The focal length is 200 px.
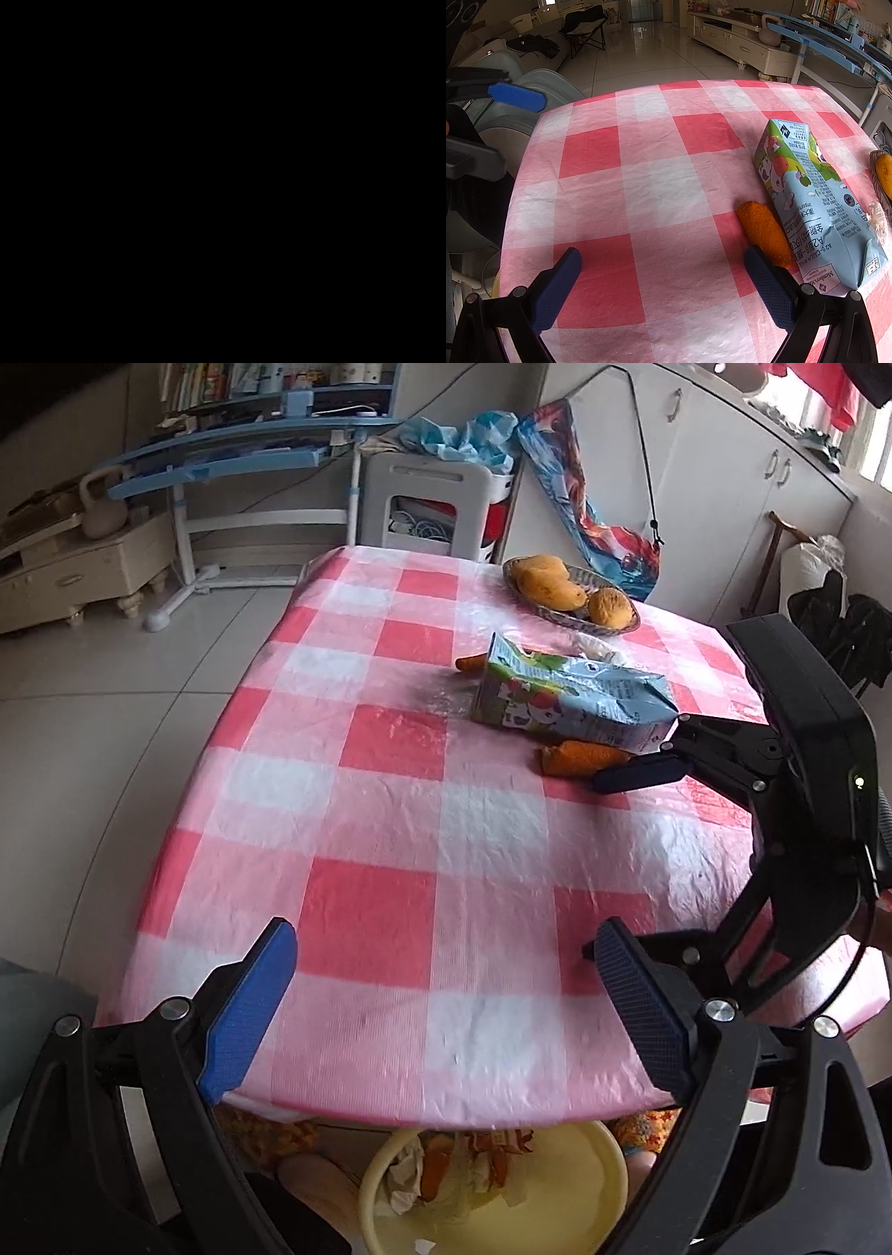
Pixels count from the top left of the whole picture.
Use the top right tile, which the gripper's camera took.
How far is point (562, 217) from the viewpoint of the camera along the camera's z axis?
125mm

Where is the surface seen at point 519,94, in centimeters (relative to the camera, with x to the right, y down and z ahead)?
(-12.5, -7.6, 11.9)

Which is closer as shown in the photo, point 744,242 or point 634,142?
point 744,242

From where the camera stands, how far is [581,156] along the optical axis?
16.2 cm

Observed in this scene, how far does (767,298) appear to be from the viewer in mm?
73

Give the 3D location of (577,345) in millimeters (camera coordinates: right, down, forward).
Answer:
(-51, 91, 74)

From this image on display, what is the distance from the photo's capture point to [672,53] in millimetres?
1663

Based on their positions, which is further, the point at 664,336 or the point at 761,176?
the point at 761,176

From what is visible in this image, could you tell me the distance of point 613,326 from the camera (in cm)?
8.4

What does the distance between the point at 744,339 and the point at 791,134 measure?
0.14m

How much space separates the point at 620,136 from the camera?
0.580 ft

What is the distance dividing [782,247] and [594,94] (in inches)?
53.06

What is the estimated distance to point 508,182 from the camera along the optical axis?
0.912 ft

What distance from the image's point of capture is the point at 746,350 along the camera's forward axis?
0.07 metres

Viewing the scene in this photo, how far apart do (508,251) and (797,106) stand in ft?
1.20

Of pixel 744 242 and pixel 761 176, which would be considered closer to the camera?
pixel 744 242

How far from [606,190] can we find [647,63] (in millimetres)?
1717
